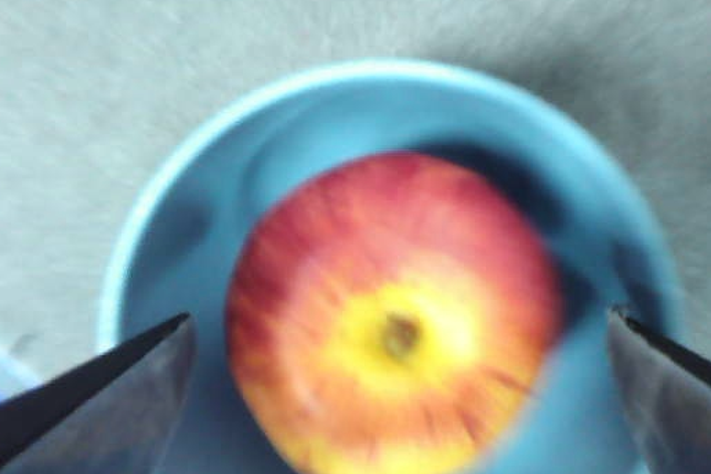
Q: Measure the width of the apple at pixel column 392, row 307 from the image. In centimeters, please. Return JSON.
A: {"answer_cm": 6.5}
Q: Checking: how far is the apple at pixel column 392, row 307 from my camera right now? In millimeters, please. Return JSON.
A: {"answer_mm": 123}
